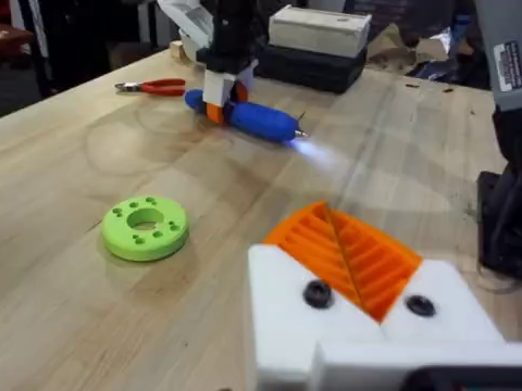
Judging by the image, how wide do you think the green disc near <144, 223> is in millimeters? Leave out the unit.

86

Camera-to-green disc near <144, 223> range in millimeters? Leave out the unit.

432

